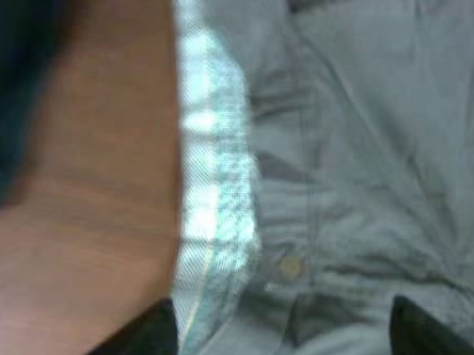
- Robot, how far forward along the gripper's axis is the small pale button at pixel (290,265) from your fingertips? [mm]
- 128 mm
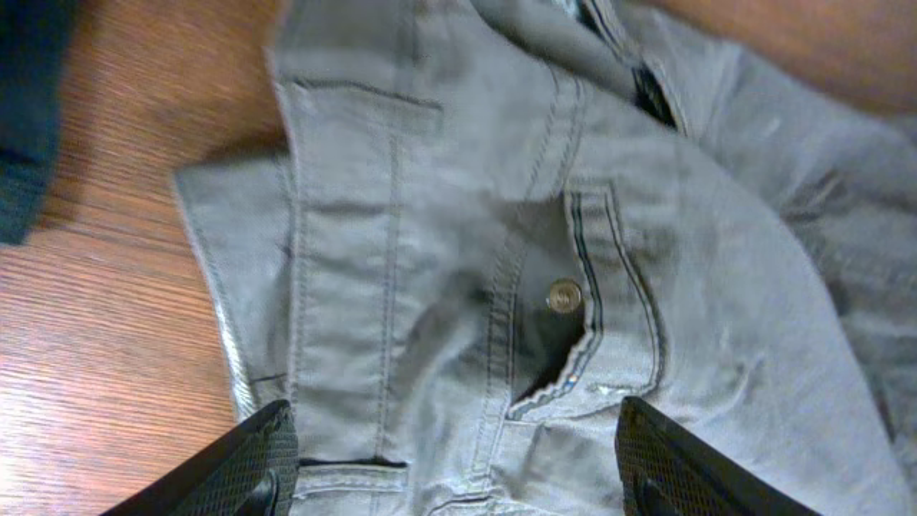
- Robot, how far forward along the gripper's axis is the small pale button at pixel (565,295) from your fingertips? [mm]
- 114 mm
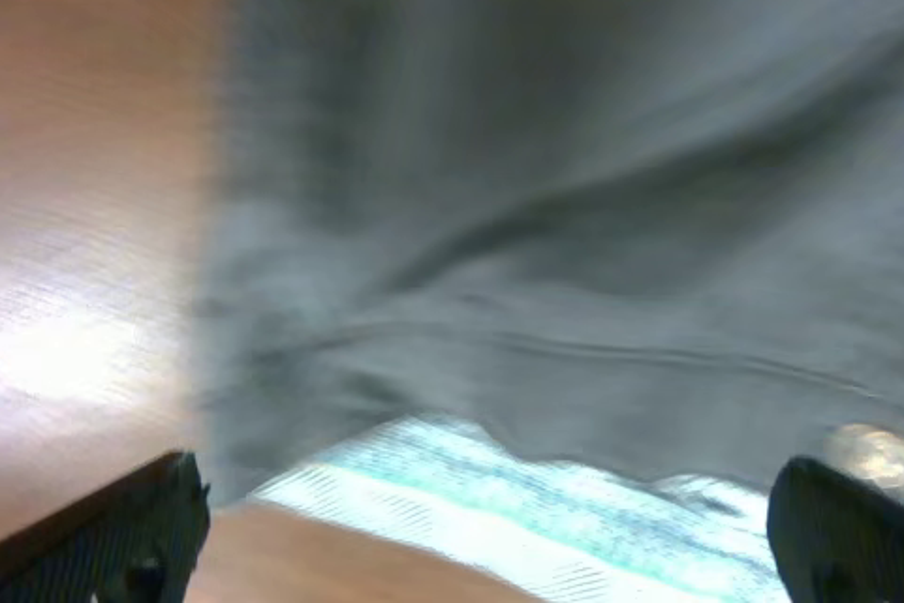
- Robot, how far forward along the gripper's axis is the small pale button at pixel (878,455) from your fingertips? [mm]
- 64 mm
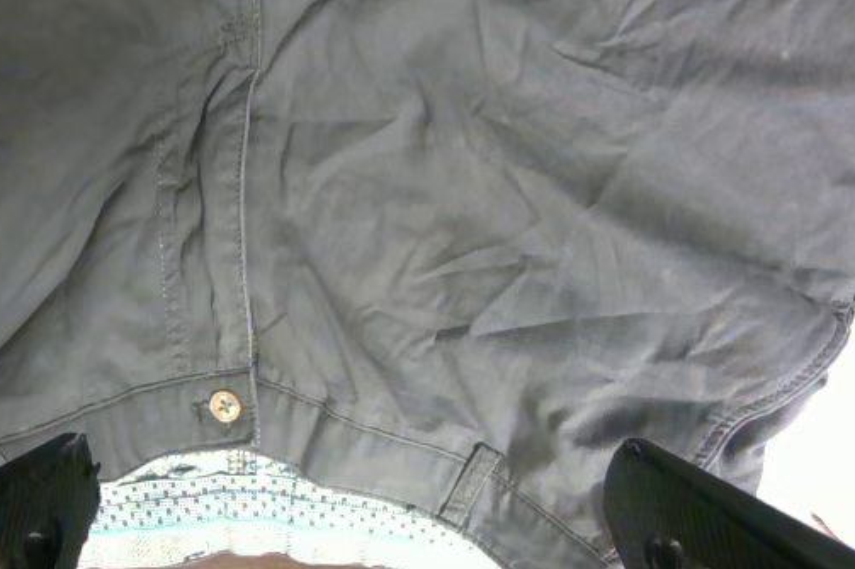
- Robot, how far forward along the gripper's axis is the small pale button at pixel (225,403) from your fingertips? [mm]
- 145 mm
